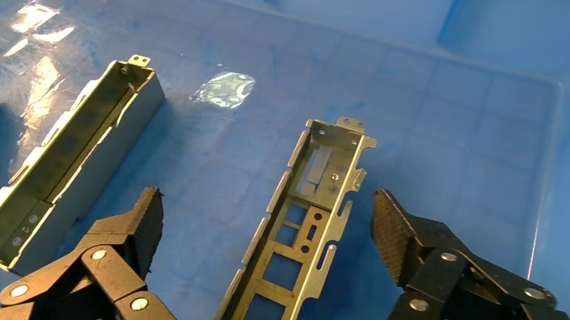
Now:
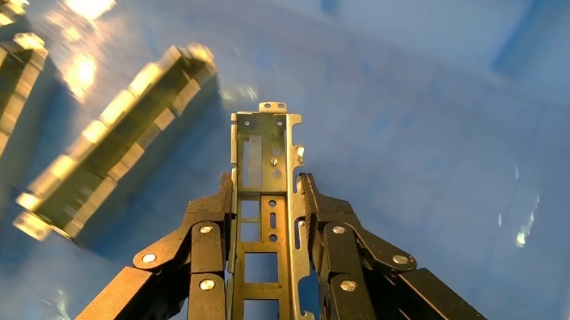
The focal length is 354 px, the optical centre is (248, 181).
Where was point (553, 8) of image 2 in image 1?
out of view
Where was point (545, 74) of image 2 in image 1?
[488, 46]
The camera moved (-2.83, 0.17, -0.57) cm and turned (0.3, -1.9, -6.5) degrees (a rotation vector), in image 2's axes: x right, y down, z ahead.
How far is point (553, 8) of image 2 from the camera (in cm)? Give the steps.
Same point in image 1: out of view, so can't triangulate
Depth by eye ≈ 34.8 cm
